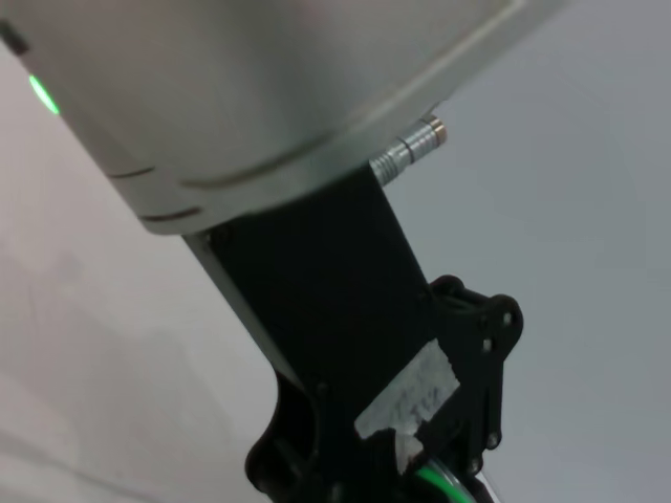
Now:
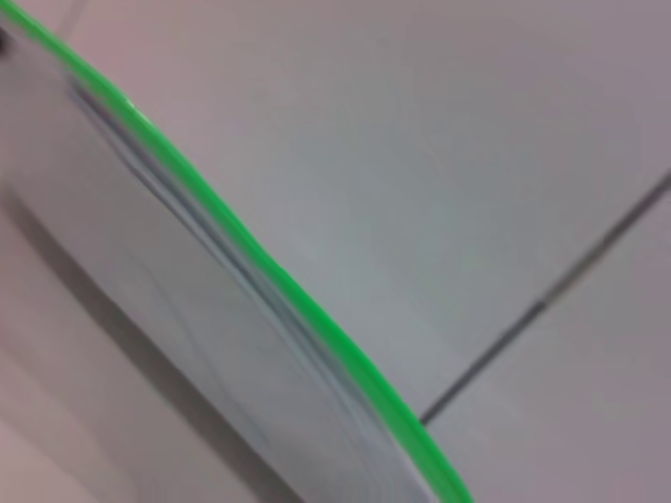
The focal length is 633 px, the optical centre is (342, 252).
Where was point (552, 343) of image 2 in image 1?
out of view
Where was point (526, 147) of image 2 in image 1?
out of view
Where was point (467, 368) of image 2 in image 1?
out of view
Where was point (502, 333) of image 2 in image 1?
out of view
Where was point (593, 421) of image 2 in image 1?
out of view
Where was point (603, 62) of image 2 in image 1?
out of view
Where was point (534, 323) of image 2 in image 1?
out of view
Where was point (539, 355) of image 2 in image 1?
out of view
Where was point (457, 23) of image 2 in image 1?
out of view
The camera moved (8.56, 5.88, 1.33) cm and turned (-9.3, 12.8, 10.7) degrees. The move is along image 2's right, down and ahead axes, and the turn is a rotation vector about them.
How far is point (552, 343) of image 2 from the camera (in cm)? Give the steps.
Same point in image 1: out of view, so can't triangulate
Depth ~ 33.0 cm
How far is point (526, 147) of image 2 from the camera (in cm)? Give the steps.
Same point in image 1: out of view, so can't triangulate
Depth ~ 32.6 cm
